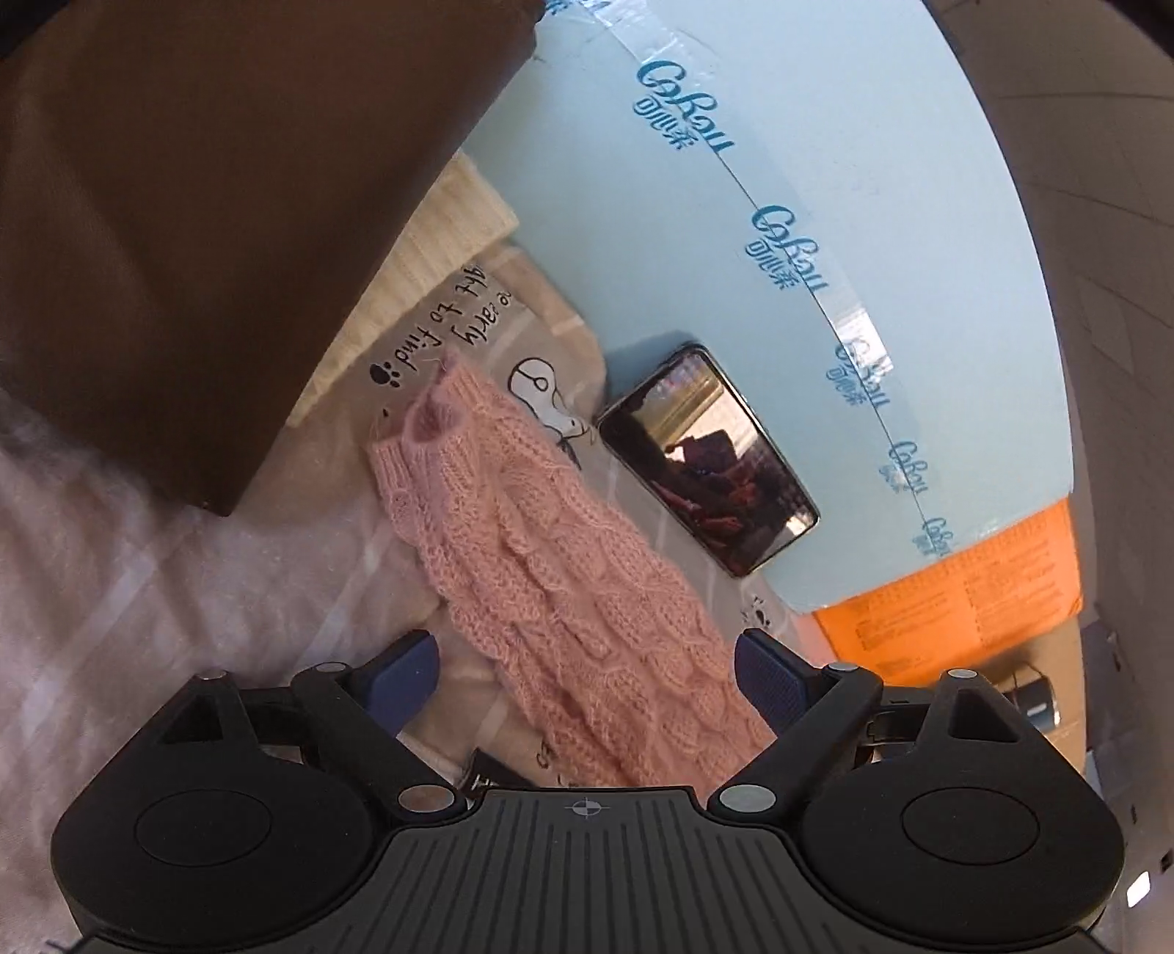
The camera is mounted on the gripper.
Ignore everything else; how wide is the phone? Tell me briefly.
It's about 2.9 in across.

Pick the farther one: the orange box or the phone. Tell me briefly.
That's the orange box.

